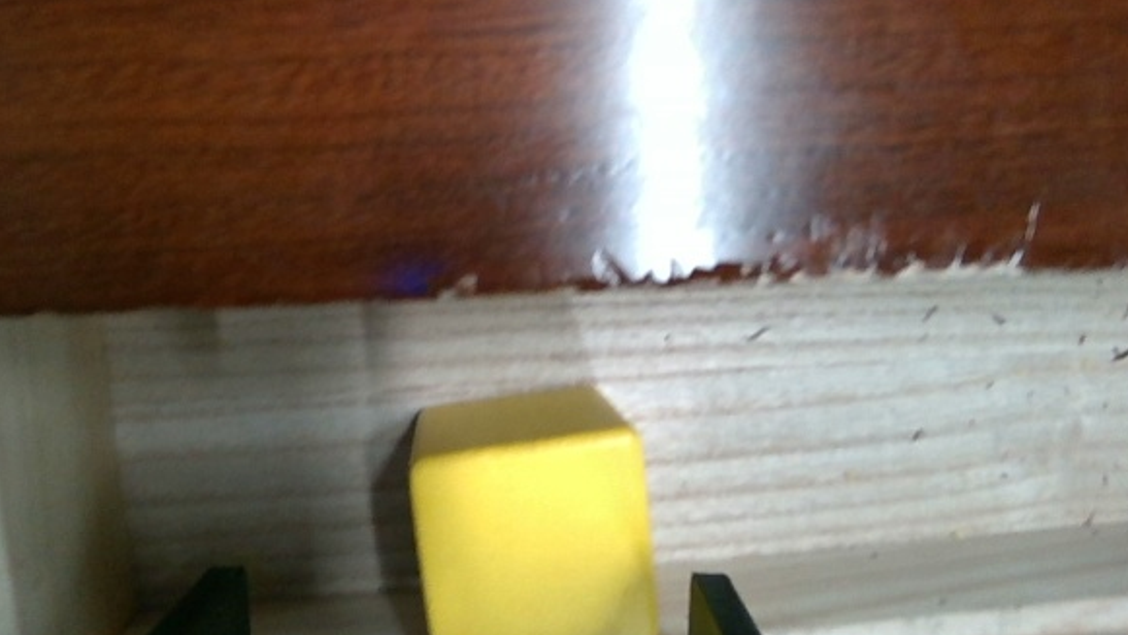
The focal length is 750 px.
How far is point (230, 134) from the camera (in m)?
0.106
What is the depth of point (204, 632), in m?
0.129
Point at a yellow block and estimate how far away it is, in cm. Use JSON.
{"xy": [530, 509], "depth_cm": 15.7}
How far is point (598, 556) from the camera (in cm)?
15.9
